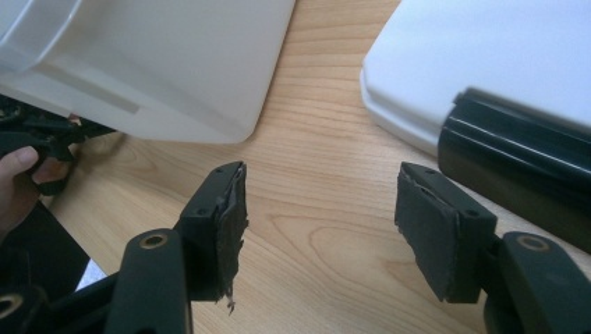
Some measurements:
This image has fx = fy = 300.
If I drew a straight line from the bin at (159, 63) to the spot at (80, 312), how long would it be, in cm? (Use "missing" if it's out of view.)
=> 11.5 cm.
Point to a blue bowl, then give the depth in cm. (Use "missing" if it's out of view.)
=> missing
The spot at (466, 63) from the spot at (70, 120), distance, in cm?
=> 32.8 cm.
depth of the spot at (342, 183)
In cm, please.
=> 16.3 cm.
